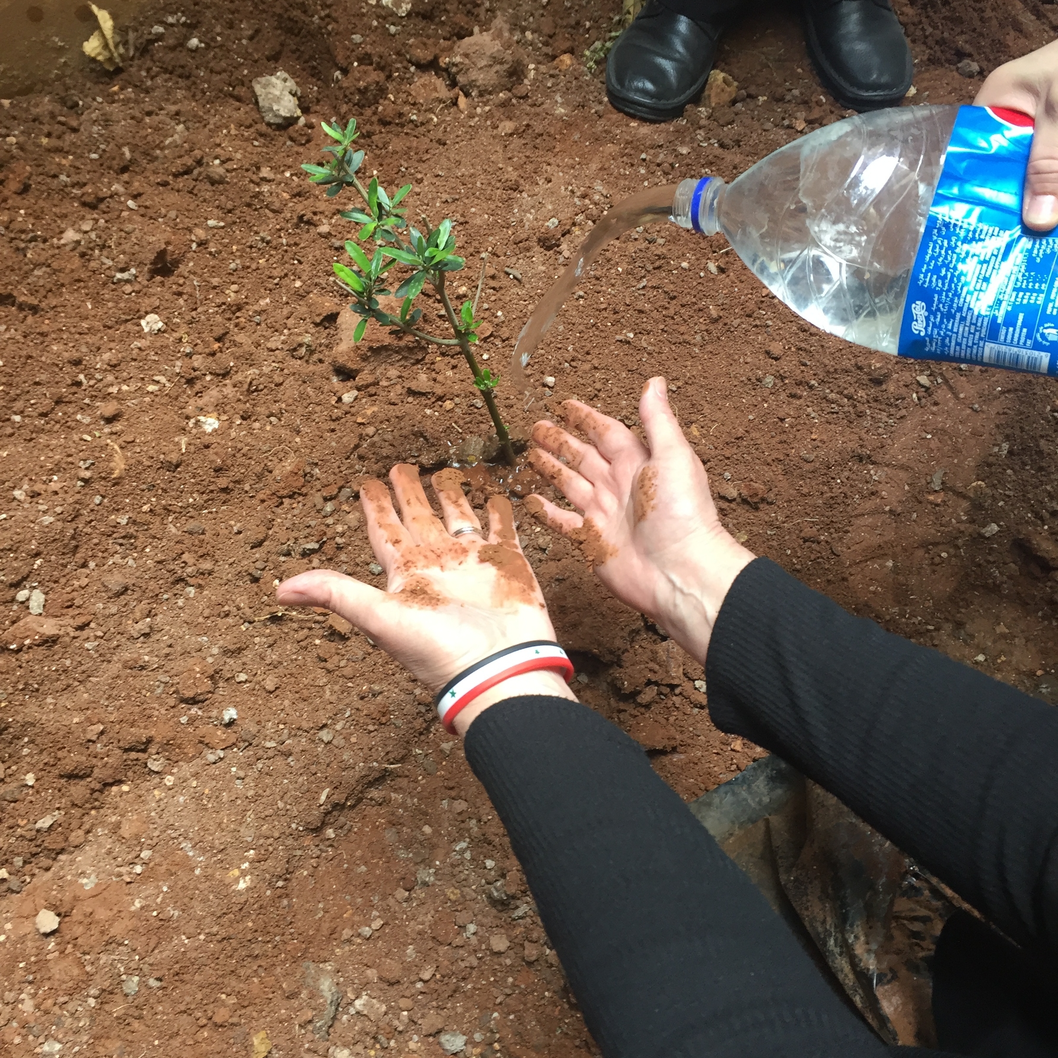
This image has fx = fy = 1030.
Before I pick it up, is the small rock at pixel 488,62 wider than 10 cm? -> no
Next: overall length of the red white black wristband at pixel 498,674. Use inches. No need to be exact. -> approximately 3 in
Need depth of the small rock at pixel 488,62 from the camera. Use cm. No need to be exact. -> approximately 77 cm
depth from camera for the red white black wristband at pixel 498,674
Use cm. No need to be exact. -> approximately 53 cm
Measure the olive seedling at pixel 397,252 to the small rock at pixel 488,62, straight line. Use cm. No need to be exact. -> approximately 30 cm
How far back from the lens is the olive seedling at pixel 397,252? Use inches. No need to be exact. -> approximately 22 in
